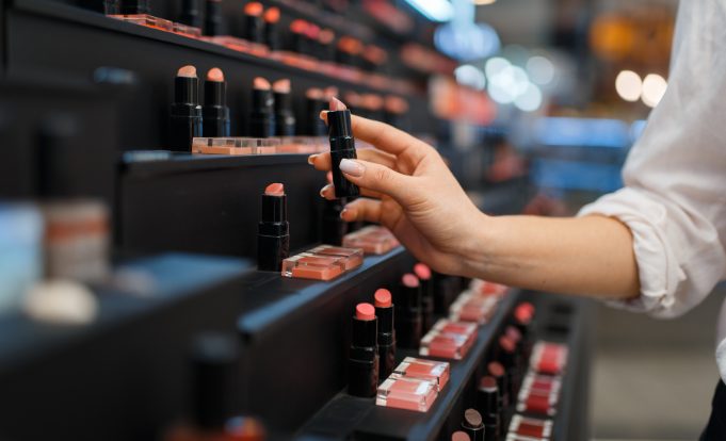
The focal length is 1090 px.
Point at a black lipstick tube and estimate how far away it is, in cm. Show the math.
Position in the image: (341, 150)
Endpoints: (338, 111), (344, 196)
Size in pixels = sqrt((344 - 338)**2 + (196 - 111)**2) = 85 px
Real size ~ 6.3 cm
Depth = focal length * real size / size in pixels = 1090 * 6.3 / 85 = 80.8 cm
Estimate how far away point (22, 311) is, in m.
0.55
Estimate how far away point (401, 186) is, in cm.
81.7
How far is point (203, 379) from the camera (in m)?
0.55
